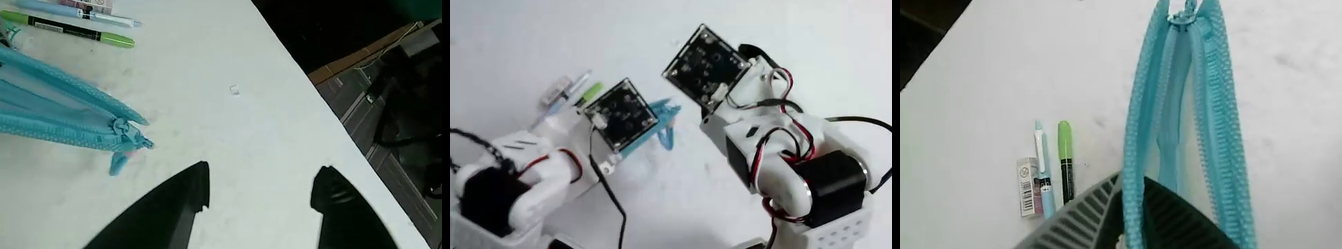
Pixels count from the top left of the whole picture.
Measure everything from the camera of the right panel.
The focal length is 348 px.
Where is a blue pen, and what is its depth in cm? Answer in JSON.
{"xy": [1043, 171], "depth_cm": 35.6}
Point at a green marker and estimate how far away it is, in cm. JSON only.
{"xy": [1064, 161], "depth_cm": 35.1}
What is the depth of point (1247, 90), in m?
0.315
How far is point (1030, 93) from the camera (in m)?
0.399
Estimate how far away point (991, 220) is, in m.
0.375
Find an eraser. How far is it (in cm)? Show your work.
Pixel: (1028, 187)
Edges: (1027, 157), (1031, 215)
Span in the image = √((1031 - 1027)² + (215 - 157)²) = 58 px
Real span ≈ 5.8 cm
Depth = focal length · real span / span in the image = 348 · 5.8 / 58 = 34.8 cm
